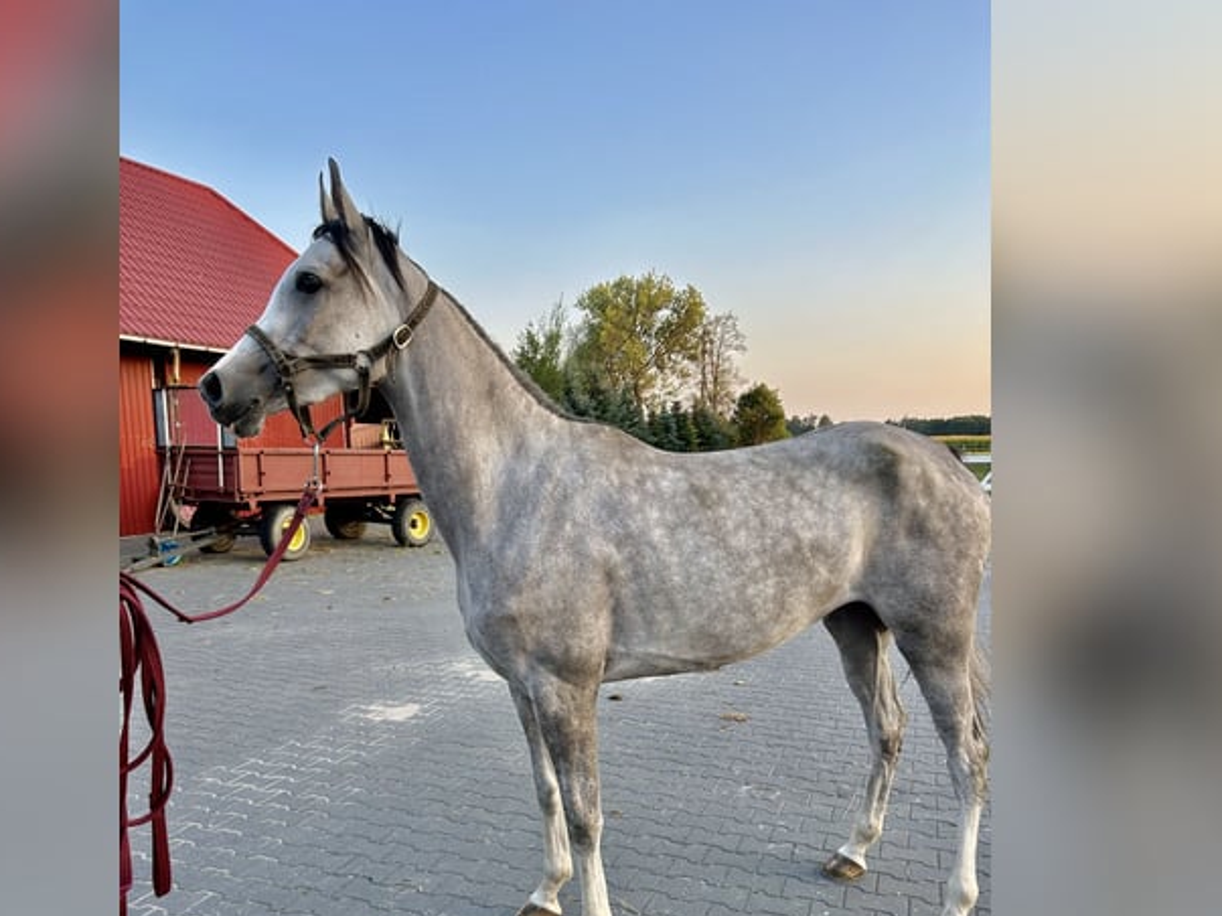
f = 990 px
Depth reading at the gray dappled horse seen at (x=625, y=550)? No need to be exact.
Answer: 2.6 meters
